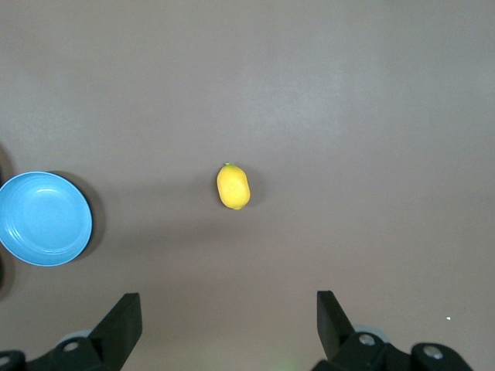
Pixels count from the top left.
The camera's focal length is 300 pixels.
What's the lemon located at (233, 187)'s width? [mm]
61
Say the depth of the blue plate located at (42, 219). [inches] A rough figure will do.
24
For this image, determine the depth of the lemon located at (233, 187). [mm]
547
